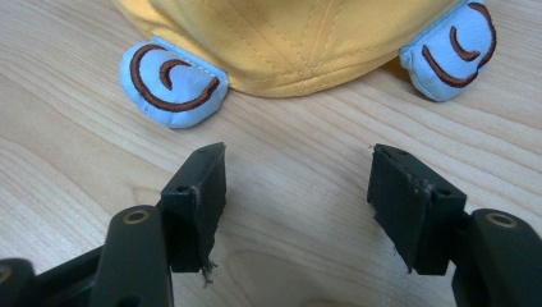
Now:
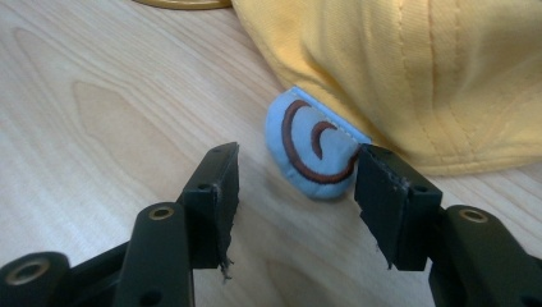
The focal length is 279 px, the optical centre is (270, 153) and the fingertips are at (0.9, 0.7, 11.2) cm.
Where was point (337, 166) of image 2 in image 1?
[189, 94]
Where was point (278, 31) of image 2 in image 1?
out of view
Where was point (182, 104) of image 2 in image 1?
[61, 71]
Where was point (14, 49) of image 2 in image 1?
out of view
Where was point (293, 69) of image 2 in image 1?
[143, 18]
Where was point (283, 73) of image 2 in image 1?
[138, 24]
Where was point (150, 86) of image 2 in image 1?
[29, 60]
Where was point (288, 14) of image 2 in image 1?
out of view
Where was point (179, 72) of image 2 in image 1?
[59, 45]
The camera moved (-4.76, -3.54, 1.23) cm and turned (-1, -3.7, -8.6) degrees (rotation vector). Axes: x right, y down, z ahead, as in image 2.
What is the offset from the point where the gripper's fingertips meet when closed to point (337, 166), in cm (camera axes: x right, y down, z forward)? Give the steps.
Match in image 1: (189, 94)
Lens distortion: small
Corrected for the turn = (189, 94) rotated by (1, 3.7, 8.6) degrees = (218, 80)
Shift in x = 218 - 337 = -119 px
Pixels from centre = 218 - 270 = -52 px
Depth = (focal length * move right - pixels from centre * move ahead) / shift = (279 * (-4.76) - (-52) * 1.23) / (-119) = (-1328.04 - (-63.96)) / (-119) = -1264.08 / (-119) = 10.6 cm
Right of the camera = (x - centre x) * depth / focal length = (337 - 270) * 10.6 / 279 = 2.5 cm
Down from the camera = (y - centre y) * depth / focal length = (166 - 153) * 10.6 / 279 = 0.5 cm
Offset = (right, down, depth) - fingertips = (2.5, 0.5, 10.6) - (0.9, 0.7, 11.2) = (1.6, -0.2, -0.6) cm
Would closing now pinch that exact spot? yes
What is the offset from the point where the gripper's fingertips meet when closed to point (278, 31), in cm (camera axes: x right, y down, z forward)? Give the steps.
Match in image 1: out of view, so can't triangulate
Depth by eye: about 13.0 cm
Right of the camera = (x - centre x) * depth / focal length = (278 - 270) * 13.0 / 279 = 0.4 cm
Down from the camera = (y - centre y) * depth / focal length = (31 - 153) * 13.0 / 279 = -5.7 cm
Offset = (right, down, depth) - fingertips = (0.4, -5.7, 13.0) - (0.9, 0.7, 11.2) = (-0.5, -6.4, 1.8) cm
Would closing now pinch that exact spot? no
